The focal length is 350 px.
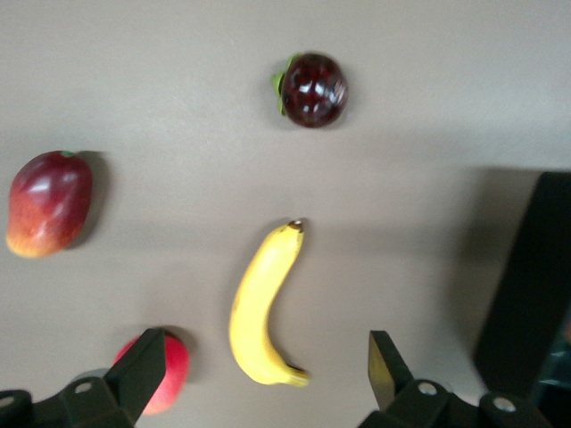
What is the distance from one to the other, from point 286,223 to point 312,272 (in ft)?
0.198

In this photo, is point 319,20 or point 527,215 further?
point 527,215

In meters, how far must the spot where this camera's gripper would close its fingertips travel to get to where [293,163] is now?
0.213

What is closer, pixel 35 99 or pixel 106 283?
pixel 35 99

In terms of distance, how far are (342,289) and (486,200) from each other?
169mm

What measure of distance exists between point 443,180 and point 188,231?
0.867 ft

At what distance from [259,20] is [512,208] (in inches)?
11.84

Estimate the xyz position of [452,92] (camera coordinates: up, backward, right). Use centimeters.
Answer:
(11.5, -31.5, 15.1)

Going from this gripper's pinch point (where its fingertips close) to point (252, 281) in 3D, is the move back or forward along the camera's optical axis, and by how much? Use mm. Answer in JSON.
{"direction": "forward", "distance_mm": 172}

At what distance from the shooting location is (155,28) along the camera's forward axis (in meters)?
0.322

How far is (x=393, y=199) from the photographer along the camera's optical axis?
0.343 m

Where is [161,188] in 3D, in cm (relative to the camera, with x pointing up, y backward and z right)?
(3.0, -35.9, -13.2)

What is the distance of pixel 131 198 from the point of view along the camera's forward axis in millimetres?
364

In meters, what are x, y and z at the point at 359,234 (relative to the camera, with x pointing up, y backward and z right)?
(-0.017, -0.354, 0.073)

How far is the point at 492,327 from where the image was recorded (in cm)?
34.9

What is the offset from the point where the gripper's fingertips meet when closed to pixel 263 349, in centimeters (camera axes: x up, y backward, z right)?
(-7.6, -19.8, -1.6)

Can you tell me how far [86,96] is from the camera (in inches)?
13.47

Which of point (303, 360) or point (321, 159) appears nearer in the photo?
point (321, 159)

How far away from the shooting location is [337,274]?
36.7 centimetres

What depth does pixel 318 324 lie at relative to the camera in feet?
1.256

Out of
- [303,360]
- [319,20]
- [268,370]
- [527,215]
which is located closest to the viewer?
[319,20]

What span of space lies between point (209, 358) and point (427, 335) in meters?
0.250

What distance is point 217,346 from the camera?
40.0 cm

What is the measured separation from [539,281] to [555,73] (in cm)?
18.4

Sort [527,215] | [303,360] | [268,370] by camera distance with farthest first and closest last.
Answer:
[303,360]
[268,370]
[527,215]

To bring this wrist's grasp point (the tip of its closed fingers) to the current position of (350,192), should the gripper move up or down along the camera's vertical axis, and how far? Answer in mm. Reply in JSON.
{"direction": "up", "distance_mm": 88}

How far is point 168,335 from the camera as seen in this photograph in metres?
0.401
